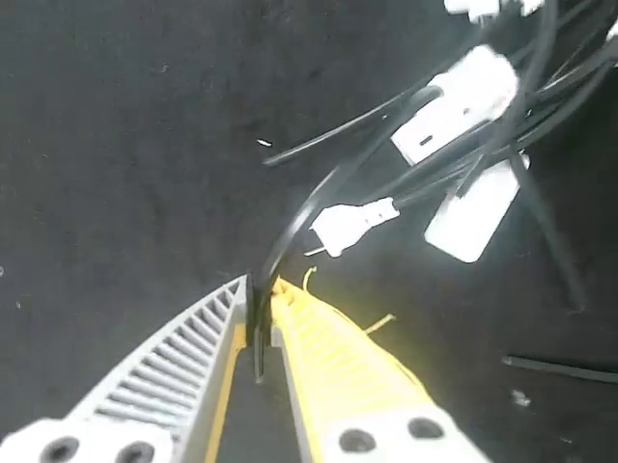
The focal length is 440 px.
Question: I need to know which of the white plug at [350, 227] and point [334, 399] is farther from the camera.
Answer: white plug at [350, 227]

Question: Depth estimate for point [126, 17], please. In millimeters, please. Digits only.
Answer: 225

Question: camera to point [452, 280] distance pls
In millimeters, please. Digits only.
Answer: 207

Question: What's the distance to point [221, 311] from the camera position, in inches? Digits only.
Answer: 4.4

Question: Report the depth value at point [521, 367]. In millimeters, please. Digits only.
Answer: 206

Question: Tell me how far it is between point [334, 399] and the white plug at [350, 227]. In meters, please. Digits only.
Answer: 0.116

